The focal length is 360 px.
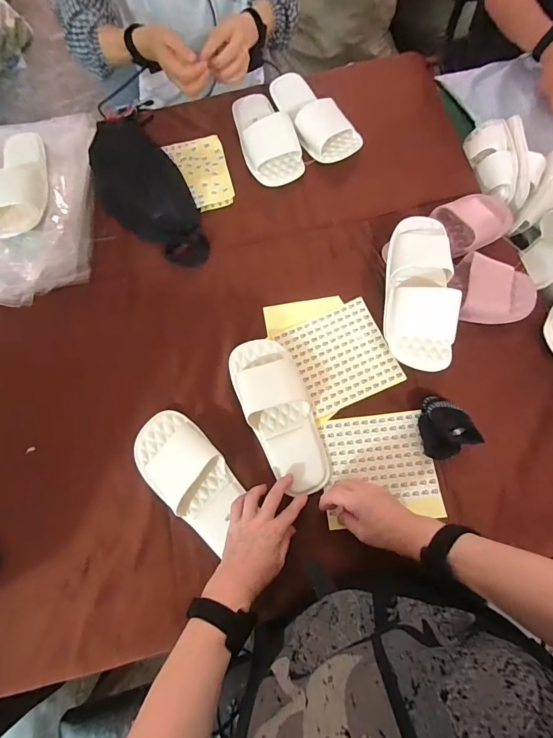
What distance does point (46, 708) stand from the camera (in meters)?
1.177

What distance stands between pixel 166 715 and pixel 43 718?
4.395ft

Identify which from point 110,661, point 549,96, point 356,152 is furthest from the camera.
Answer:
point 549,96

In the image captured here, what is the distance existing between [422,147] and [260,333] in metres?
0.496

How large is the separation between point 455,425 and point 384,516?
185 millimetres

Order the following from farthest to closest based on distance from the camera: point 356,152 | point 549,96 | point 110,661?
point 549,96, point 356,152, point 110,661

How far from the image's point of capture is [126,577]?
52.1 centimetres

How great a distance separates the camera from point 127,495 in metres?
0.547

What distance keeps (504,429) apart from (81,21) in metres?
1.044

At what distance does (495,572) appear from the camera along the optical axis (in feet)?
1.180

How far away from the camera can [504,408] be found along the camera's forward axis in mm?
565

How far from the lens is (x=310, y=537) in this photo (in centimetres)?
52.1

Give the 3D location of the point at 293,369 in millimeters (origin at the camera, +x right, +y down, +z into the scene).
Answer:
(28, 1, 585)

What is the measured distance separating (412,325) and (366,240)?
192 millimetres

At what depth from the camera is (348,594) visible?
0.365m

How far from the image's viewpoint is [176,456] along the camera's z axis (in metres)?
0.530

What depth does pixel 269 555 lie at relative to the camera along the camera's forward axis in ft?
1.496

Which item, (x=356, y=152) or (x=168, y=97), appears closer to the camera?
(x=356, y=152)

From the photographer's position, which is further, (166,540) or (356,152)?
(356,152)

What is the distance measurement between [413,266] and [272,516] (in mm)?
442

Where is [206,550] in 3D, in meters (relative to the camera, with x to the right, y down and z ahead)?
(-0.100, 0.261, 0.524)

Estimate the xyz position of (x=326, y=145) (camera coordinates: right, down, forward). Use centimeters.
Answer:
(9.6, -42.9, 70.1)

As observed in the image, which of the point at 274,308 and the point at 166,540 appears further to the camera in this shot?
the point at 274,308
